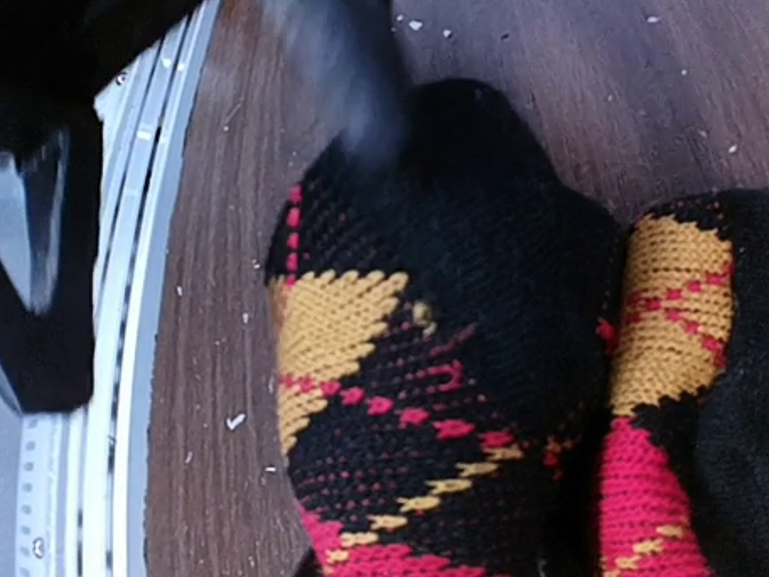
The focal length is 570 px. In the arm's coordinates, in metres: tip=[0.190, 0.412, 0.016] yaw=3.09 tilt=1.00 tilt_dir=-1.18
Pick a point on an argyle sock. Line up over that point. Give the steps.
Argyle sock: at (442, 285)
Spot straight below the gripper: (475, 525)
Gap right in the image: about 0.023 m (measured in the arm's xy plane; from this camera angle, the point appears left of the landing spot)
Gap up in the image: about 0.031 m
Image right, in the arm's axes = (cos(yaw), sin(yaw)) = (cos(3.09), sin(3.09)) = (-0.999, 0.052)
Image up, in the arm's axes = (-sin(yaw), cos(yaw)) = (-0.052, -0.999)
Move = gap right * image right + gap up * image up = 0.023 * (-0.999, 0.052) + 0.031 * (-0.052, -0.999) = (-0.025, -0.030) m
Goal = tip + move = (0.190, 0.412) + (-0.025, -0.030) = (0.165, 0.382) m
Length of the move = sqrt((-0.025)^2 + (-0.030)^2) = 0.039 m
Lined up before the move (within 0.02 m)? 0.039 >= 0.02, so no
